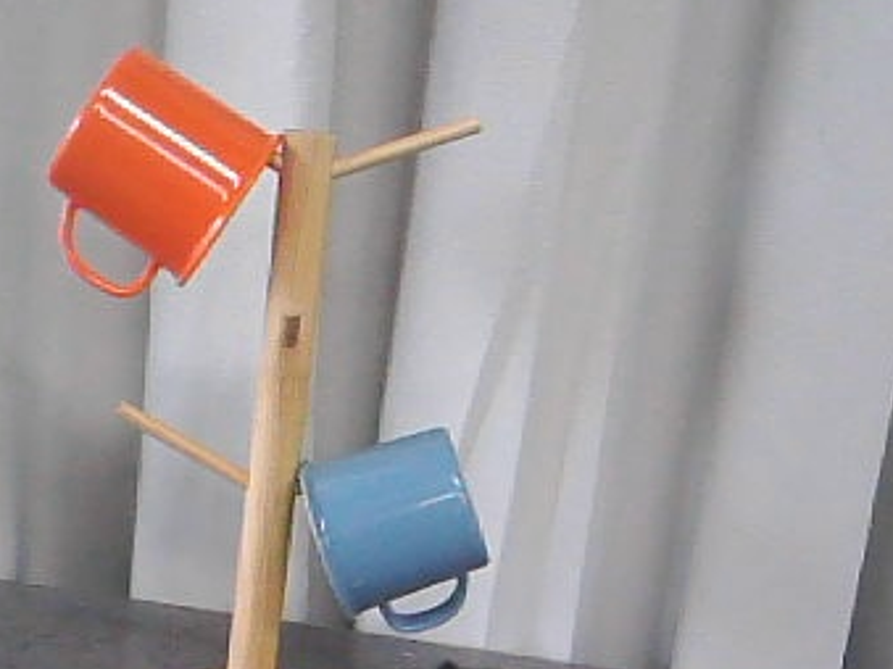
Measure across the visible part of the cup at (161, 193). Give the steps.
Real span ≈ 6.8 cm
Edge pixels: (69, 132), (218, 232)
Span in pixels = sqrt((218 - 69)^2 + (232 - 132)^2) = 179 px
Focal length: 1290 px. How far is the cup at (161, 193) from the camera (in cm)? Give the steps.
Depth = focal length * real span / span in pixels = 1290 * 6.8 / 179 = 49.0 cm
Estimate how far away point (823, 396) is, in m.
0.67
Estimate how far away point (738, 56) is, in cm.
65.0
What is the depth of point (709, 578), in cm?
71.8
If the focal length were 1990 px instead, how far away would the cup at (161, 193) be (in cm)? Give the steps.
Depth = focal length * real span / span in pixels = 1990 * 6.8 / 179 = 75.6 cm
